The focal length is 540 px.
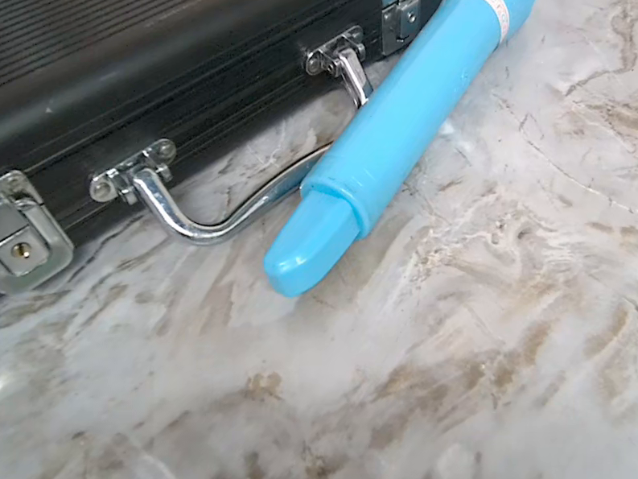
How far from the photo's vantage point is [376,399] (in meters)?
0.182

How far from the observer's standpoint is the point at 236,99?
235 mm

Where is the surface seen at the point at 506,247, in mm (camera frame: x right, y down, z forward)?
(76, 3, 211)

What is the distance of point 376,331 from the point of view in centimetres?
19.7

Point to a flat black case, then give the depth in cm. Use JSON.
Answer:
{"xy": [48, 44], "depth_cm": 21.0}

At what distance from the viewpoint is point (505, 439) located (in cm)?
16.8

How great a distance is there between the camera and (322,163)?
21.0 centimetres

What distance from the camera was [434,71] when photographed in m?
0.231

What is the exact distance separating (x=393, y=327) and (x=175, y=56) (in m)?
0.123

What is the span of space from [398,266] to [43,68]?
0.142 m

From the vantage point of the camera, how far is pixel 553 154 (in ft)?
0.781

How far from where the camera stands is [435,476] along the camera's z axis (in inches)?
6.50

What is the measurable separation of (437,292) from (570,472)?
0.072 m

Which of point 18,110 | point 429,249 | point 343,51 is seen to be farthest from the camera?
point 343,51

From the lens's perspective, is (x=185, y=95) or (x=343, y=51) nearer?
(x=185, y=95)

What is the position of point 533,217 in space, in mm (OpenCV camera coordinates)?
(91, -8, 218)

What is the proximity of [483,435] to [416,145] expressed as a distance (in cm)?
10.8

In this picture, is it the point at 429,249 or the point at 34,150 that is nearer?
the point at 34,150

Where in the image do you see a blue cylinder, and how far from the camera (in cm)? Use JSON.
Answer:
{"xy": [408, 105], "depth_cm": 22.2}
